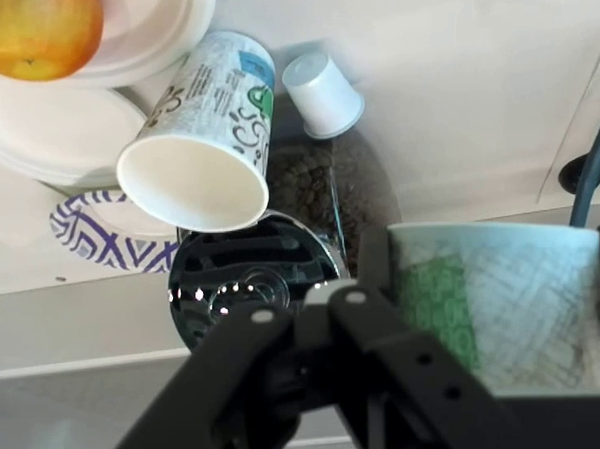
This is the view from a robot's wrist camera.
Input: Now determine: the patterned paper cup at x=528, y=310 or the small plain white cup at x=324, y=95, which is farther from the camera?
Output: the small plain white cup
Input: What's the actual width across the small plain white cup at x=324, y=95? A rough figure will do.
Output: 4 centimeters
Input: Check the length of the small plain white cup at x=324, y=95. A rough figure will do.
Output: 6 centimeters
